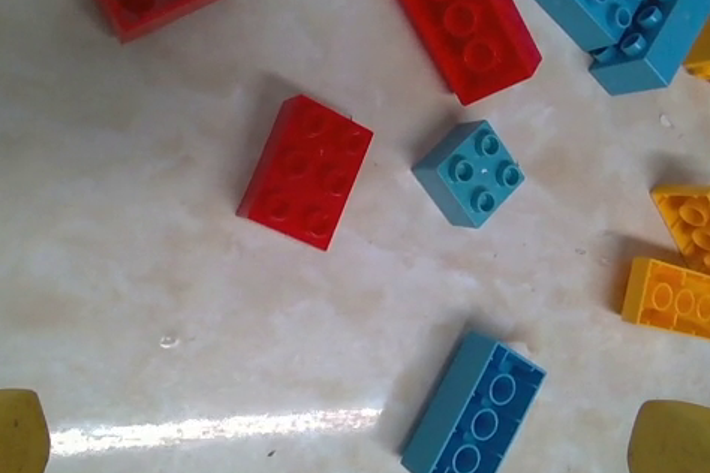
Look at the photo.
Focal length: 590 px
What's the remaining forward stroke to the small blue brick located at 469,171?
14.6 cm or so.
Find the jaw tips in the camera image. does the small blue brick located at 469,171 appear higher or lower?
In the camera image, the small blue brick located at 469,171 appears higher than the jaw tips.
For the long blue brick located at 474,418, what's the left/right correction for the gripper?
My estimate is 5.5 cm to the right.
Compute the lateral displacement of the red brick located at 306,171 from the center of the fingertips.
1.2 cm to the left or so.
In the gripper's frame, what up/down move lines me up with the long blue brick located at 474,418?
It's 10.7 cm down in the gripper's frame.
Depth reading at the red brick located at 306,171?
20.5 cm.
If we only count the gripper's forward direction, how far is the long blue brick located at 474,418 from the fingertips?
Something like 10.7 cm.
